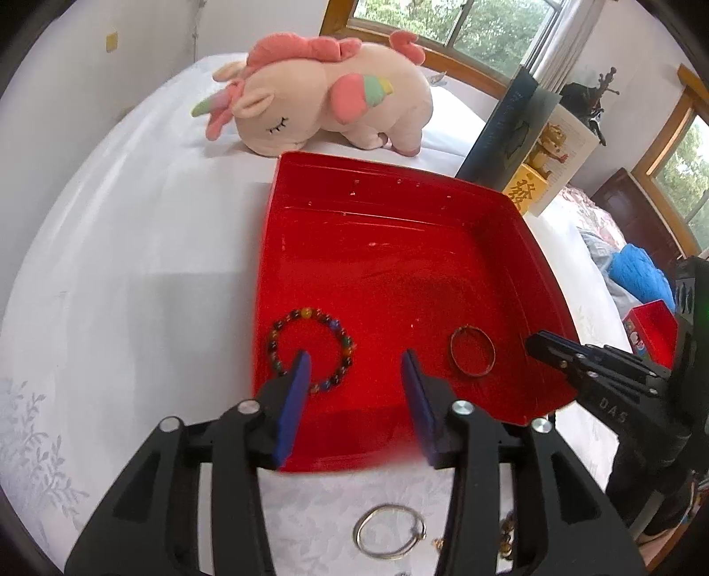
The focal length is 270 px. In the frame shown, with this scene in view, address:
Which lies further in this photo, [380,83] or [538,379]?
[380,83]

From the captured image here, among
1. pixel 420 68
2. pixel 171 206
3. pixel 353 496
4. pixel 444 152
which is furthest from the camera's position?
pixel 420 68

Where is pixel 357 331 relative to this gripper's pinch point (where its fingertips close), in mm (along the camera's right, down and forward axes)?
(2, -4, 79)

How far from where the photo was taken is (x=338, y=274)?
0.23m

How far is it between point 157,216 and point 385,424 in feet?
0.93

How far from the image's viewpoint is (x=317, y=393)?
0.577ft

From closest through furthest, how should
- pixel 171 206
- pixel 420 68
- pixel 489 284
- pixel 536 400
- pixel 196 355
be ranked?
pixel 196 355 → pixel 536 400 → pixel 171 206 → pixel 489 284 → pixel 420 68

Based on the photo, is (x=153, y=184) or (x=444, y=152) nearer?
(x=153, y=184)

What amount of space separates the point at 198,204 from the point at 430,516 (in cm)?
34.8

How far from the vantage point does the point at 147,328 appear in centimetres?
16.5

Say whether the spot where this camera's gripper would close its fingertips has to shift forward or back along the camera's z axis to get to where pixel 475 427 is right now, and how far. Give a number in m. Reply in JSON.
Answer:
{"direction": "back", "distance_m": 0.065}

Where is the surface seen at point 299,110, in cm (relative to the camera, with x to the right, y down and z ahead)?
(-5.9, -19.1, 23.6)

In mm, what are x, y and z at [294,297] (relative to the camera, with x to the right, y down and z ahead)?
(-48, 4, 212)

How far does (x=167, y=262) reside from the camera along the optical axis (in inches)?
7.74

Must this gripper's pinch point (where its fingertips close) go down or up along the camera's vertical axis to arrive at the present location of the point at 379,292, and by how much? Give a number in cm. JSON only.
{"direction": "up", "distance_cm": 3.4}

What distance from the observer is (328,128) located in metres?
0.29

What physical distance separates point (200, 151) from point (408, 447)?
39.9cm

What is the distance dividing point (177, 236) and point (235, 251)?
6.5cm

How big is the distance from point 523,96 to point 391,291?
0.32 meters

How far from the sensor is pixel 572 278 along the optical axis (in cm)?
34.5

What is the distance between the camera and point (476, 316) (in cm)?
24.8

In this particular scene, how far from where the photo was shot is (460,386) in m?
0.20

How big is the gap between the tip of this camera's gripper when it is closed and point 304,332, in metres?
0.08

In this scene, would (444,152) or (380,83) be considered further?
(444,152)

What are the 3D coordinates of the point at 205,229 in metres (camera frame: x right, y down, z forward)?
(-0.141, -0.058, 0.223)

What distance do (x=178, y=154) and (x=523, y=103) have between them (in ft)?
1.54

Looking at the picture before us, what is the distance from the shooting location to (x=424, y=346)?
0.713 feet
